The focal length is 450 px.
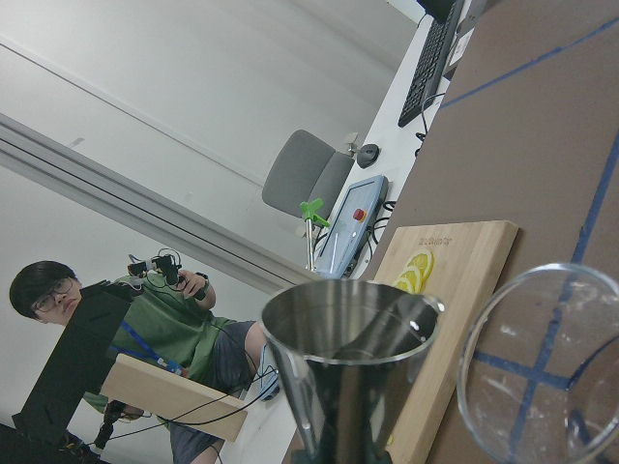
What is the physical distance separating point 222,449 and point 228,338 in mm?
357

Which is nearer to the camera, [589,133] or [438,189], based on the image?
[589,133]

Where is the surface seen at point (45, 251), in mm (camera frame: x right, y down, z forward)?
(-1370, 90, 2330)

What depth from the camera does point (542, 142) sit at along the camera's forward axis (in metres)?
0.50

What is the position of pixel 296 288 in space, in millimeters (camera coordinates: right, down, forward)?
(-6, 24, 200)

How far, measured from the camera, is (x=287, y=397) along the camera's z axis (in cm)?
16.4

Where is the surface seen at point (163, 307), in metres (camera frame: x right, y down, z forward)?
(-0.541, 0.272, 1.668)

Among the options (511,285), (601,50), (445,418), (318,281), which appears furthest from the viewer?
(601,50)

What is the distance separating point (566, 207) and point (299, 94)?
251.6 centimetres

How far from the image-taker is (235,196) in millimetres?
2637

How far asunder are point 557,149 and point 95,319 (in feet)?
3.71

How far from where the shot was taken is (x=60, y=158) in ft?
1.99

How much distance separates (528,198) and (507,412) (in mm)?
356

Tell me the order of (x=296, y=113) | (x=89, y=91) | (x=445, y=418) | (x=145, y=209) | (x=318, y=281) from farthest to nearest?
(x=296, y=113)
(x=89, y=91)
(x=145, y=209)
(x=445, y=418)
(x=318, y=281)

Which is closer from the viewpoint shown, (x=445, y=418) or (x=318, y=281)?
(x=318, y=281)

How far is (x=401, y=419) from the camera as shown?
470 mm

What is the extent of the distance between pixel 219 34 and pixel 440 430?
268.5 cm

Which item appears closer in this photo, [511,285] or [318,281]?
[511,285]

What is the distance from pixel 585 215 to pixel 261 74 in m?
2.56

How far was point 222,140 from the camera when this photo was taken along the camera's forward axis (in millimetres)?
2626

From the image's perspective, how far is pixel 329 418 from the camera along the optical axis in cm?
15.1

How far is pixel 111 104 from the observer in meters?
2.46

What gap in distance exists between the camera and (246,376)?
1.52 meters
